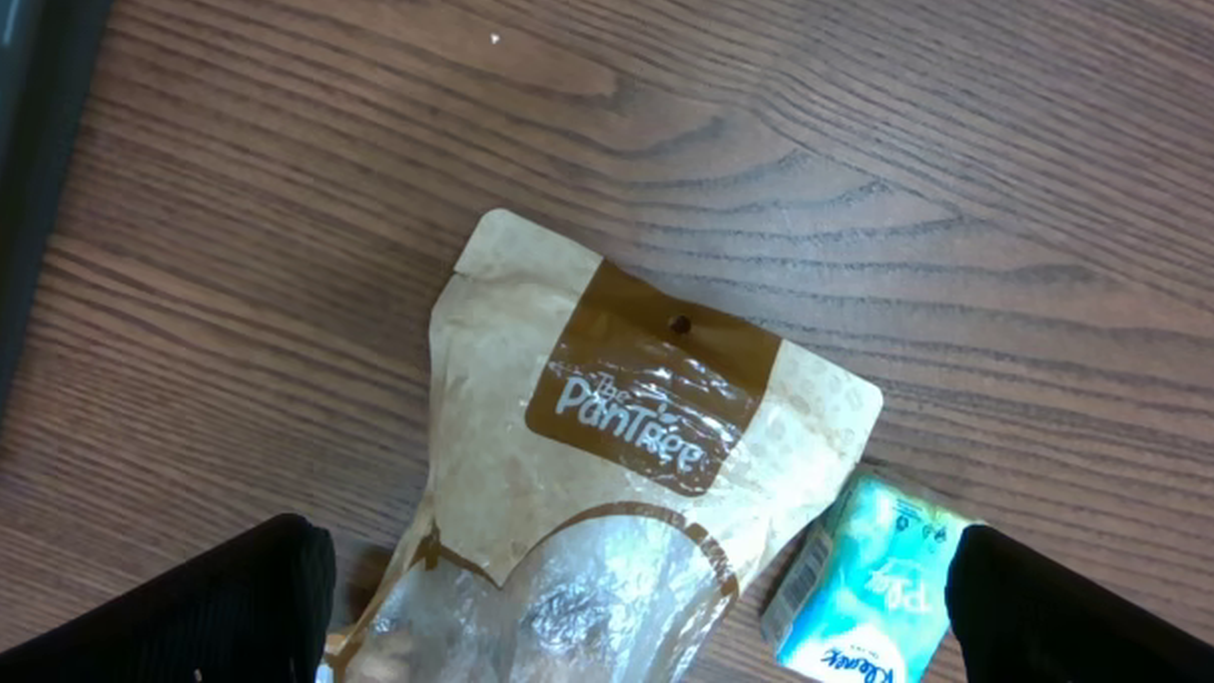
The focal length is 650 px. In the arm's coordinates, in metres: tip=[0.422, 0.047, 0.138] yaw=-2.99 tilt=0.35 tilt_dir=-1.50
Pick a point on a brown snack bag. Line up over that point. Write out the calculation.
Brown snack bag: pixel (647, 434)
Spot straight below the gripper: (621, 391)
Error right in the image: about 0.009 m
Error up in the image: about -0.016 m
Image right, in the arm's axes = (cos(yaw), sin(yaw)) = (cos(-2.99), sin(-2.99)) = (-0.989, -0.151)
Image up, in the arm's axes = (-sin(yaw), cos(yaw)) = (0.151, -0.989)
Move = error right * image right + error up * image up = 0.009 * (-0.989, -0.151) + (-0.016) * (0.151, -0.989) = (-0.011, 0.014) m
Target = tip + move = (0.422, 0.047) + (-0.011, 0.014) = (0.411, 0.061) m
Length of the move = sqrt((-0.011)^2 + 0.014^2) = 0.018 m
Lined up before moving (within 0.02 m)? 0.018 < 0.02, so yes
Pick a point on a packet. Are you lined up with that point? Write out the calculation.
Packet: pixel (857, 614)
Spot straight below the gripper: (621, 391)
Error right in the image: about 0.082 m
Error up in the image: about -0.078 m
Image right, in the arm's axes = (cos(yaw), sin(yaw)) = (cos(-2.99), sin(-2.99)) = (-0.989, -0.151)
Image up, in the arm's axes = (-sin(yaw), cos(yaw)) = (0.151, -0.989)
Move = error right * image right + error up * image up = 0.082 * (-0.989, -0.151) + (-0.078) * (0.151, -0.989) = (-0.093, 0.065) m
Target = tip + move = (0.422, 0.047) + (-0.093, 0.065) = (0.329, 0.112) m
Length of the move = sqrt((-0.093)^2 + 0.065^2) = 0.113 m
Lined up (within 0.02 m)? 0.113 >= 0.02, so no
